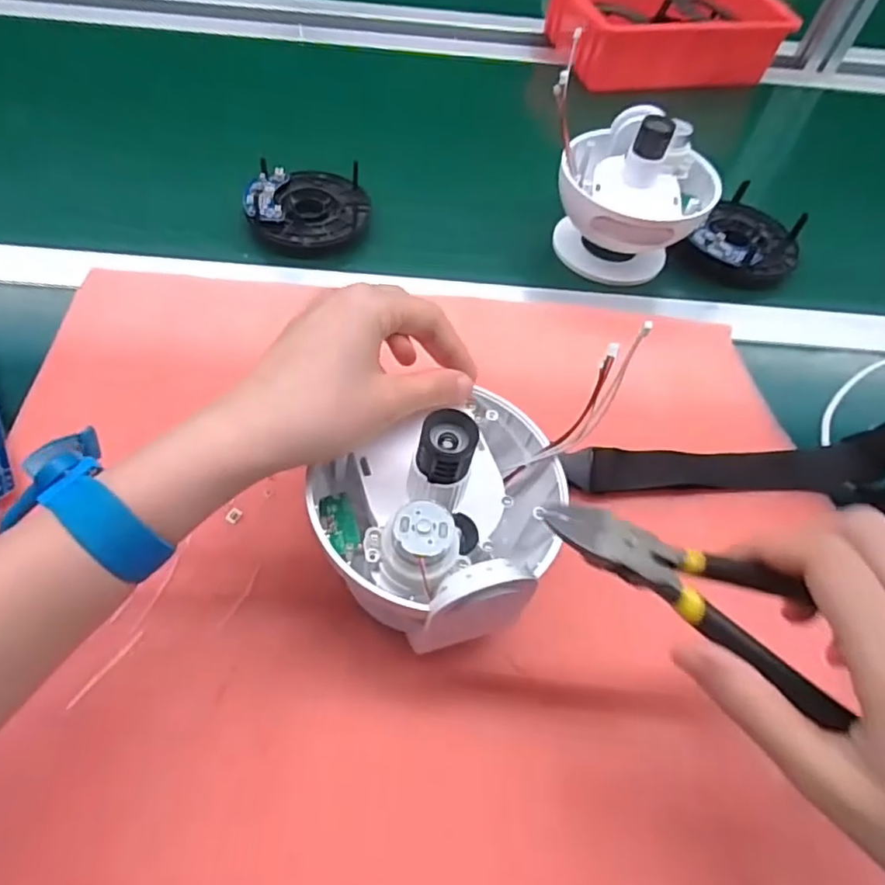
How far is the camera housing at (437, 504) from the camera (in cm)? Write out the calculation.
Opposite edges: (339, 576), (562, 468)
Actual size ≈ 10.7 cm
Apparent size = √((562 - 339)² + (576 - 468)²) = 248 px
Focal length ≈ 620 px
Distance = focal length · actual size / apparent size = 620 · 10.7 / 248 = 26.8 cm
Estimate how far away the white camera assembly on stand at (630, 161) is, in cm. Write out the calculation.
Opposite edges: (579, 28), (580, 276)
Actual size ≈ 19.5 cm
Apparent size = √((580 - 579)² + (276 - 28)²) = 248 px
Distance = focal length · actual size / apparent size = 620 · 19.5 / 248 = 48.8 cm
